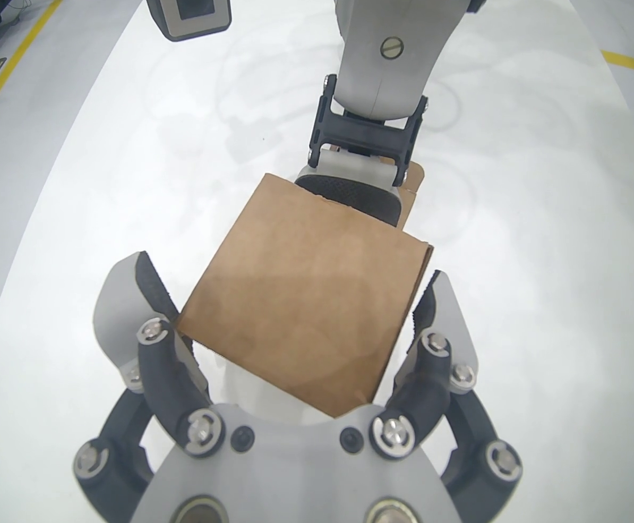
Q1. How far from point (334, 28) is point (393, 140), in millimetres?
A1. 247

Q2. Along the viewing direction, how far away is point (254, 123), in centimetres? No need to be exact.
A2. 23

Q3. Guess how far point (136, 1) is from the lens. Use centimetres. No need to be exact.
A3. 122

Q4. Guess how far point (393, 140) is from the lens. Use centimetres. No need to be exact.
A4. 12

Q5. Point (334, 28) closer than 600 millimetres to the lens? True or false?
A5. True

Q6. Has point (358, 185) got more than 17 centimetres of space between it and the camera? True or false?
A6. False

